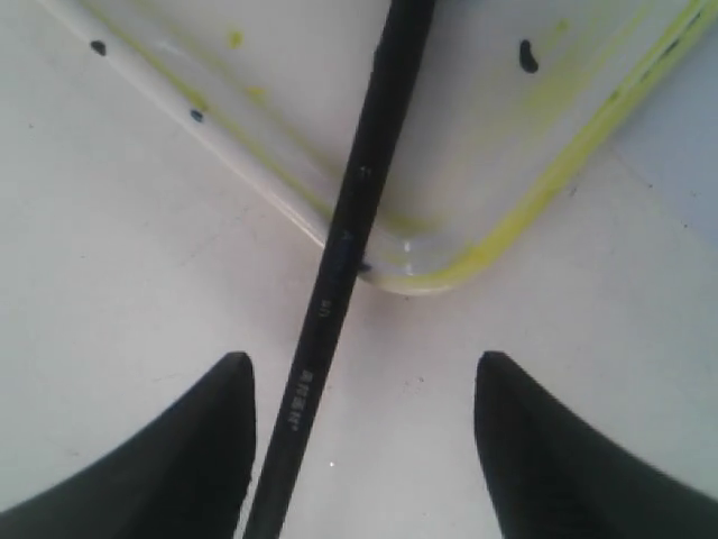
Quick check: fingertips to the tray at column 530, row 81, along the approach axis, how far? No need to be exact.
3 inches
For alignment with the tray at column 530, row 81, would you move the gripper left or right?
right
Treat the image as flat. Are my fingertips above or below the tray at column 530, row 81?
below
